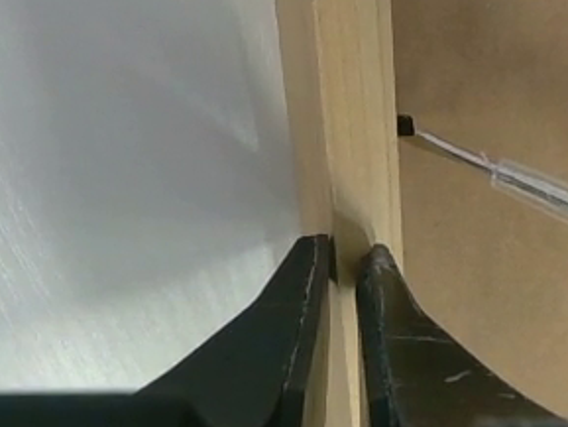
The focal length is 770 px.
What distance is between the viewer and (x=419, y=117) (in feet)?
0.502

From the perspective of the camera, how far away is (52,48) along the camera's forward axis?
0.387 feet

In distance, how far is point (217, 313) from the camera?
0.153 metres

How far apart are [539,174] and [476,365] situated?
0.323 ft

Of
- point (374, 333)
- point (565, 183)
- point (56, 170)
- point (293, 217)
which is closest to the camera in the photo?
point (374, 333)

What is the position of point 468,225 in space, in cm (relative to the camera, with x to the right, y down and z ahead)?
(4.2, 0.3, 17.3)

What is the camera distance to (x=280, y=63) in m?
0.135

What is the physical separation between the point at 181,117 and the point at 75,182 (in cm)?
2.0

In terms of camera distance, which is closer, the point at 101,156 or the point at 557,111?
the point at 101,156

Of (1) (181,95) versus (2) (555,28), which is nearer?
(1) (181,95)

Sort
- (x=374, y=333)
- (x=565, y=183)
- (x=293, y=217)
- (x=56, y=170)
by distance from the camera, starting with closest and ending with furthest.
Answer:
1. (x=374, y=333)
2. (x=56, y=170)
3. (x=293, y=217)
4. (x=565, y=183)

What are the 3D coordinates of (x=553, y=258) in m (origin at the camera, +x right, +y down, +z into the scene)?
(0.068, 0.011, 0.190)

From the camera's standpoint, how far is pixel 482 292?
0.185 metres

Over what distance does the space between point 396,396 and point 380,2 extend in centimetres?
7.8

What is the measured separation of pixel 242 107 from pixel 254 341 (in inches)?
2.12

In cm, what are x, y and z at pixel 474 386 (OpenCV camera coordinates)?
(2.0, 1.8, 8.0)

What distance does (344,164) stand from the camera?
0.140m

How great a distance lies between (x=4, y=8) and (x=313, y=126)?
0.054m

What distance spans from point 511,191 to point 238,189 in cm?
6.7

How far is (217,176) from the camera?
0.140 meters

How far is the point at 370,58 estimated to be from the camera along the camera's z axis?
0.134m

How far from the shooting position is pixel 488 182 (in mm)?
169
